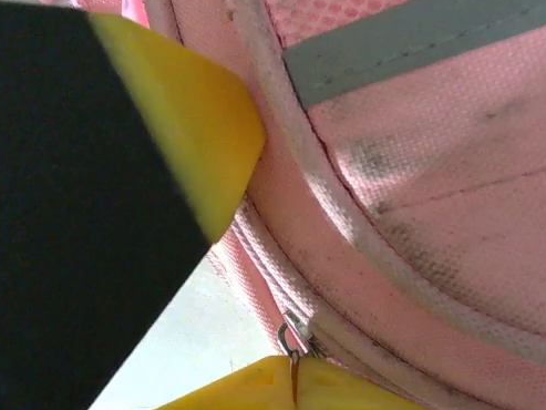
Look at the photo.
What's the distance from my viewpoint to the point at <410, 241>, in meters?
It's about 0.085 meters away.
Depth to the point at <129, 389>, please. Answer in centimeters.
It's roughly 21.1 centimeters from the lens.
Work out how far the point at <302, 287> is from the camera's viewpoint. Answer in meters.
0.095 meters from the camera.
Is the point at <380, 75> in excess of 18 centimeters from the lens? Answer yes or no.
No
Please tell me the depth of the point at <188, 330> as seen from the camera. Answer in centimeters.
Roughly 19.8 centimeters from the viewpoint.
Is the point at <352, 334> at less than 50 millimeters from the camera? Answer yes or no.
No
